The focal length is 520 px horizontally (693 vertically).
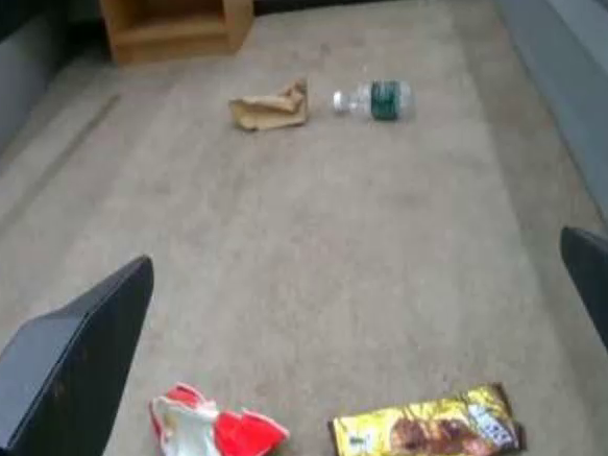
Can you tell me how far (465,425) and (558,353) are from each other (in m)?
0.16

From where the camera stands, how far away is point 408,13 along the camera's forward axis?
1631mm

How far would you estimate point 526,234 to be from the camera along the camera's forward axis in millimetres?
787

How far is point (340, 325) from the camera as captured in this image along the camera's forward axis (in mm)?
706

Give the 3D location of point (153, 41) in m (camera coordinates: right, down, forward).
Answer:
(-0.466, -0.436, 1.597)

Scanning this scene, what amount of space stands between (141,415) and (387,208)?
1.527ft

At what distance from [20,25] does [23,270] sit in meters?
0.68

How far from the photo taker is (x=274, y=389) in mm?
643

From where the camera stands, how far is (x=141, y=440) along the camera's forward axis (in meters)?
0.62

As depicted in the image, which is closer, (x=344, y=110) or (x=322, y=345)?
(x=322, y=345)

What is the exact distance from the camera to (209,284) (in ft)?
2.65

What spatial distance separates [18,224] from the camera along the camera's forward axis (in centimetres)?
101.7

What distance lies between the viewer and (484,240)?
789 millimetres

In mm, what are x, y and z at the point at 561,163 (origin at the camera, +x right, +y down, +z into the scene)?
(461, -87, 905)

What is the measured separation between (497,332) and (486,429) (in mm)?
137

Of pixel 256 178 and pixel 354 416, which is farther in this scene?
pixel 256 178

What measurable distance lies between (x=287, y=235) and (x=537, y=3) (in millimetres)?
622

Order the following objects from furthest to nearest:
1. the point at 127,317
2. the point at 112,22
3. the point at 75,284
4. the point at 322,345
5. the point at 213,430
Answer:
the point at 112,22 > the point at 75,284 > the point at 322,345 > the point at 213,430 > the point at 127,317

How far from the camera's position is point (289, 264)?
0.81 m

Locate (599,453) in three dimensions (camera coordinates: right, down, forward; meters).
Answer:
(0.303, 0.173, 0.525)

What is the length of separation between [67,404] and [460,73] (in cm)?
127.2

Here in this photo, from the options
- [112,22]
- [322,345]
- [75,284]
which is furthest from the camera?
[112,22]

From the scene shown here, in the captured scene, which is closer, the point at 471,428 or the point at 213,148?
the point at 471,428
